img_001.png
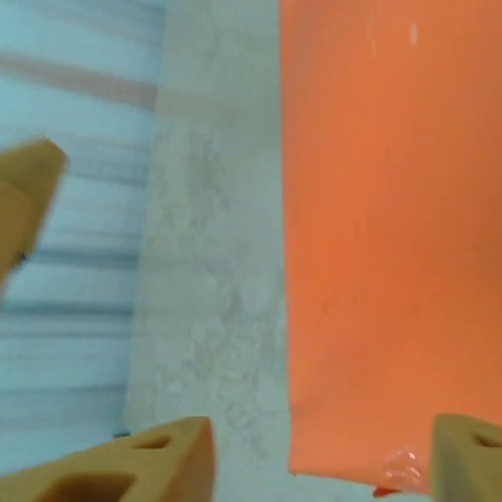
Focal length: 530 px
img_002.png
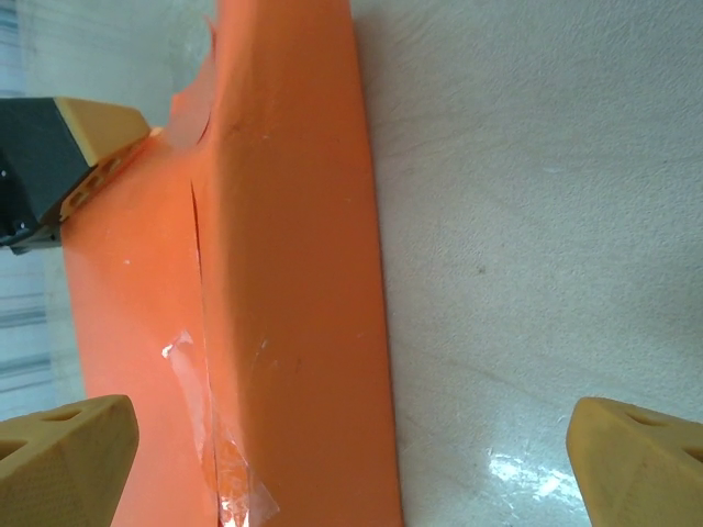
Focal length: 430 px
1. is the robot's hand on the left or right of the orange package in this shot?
right
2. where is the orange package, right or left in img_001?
right
